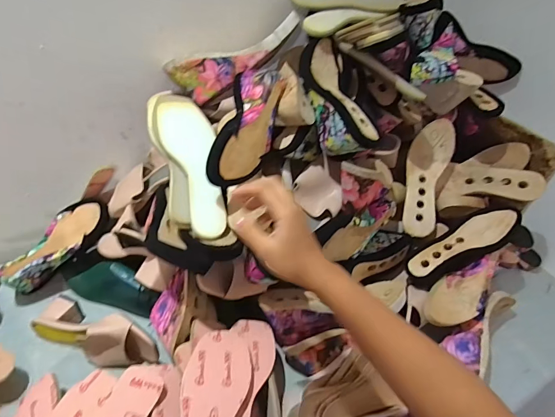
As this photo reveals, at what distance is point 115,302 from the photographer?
689 millimetres

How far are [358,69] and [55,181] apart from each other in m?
0.62

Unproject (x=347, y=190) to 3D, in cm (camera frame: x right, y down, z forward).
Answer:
(11.0, -2.8, 55.7)

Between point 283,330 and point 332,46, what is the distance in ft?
1.65

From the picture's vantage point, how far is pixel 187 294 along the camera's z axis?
1.809 ft

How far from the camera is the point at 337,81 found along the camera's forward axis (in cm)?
62.5

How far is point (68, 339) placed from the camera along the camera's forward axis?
0.58 metres

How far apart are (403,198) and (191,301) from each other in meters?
0.46

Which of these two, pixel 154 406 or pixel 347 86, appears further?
pixel 347 86

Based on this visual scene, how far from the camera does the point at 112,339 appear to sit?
1.819ft

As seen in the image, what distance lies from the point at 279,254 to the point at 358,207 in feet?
0.85

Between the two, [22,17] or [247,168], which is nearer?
[247,168]

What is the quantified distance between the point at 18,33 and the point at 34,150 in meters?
0.20

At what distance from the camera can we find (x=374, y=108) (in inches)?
26.43

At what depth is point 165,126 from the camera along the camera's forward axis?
57.0 centimetres

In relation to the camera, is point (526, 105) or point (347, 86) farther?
point (526, 105)

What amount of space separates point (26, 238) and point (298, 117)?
0.62 metres

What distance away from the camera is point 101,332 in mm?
553

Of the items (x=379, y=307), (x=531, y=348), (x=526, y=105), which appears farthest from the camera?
(x=526, y=105)

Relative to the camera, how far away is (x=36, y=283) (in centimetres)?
66.9

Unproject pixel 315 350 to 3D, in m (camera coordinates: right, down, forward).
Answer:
(0.063, 0.234, 0.583)

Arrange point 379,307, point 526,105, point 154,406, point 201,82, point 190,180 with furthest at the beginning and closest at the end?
point 526,105 > point 201,82 > point 190,180 > point 154,406 > point 379,307

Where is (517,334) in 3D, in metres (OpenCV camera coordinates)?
(0.473, 0.247, 0.694)
